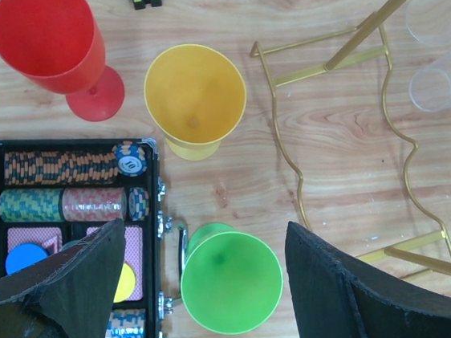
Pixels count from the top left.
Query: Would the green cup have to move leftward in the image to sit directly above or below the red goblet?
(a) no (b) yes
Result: (b) yes
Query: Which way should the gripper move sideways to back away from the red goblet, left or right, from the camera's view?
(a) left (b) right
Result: (b) right
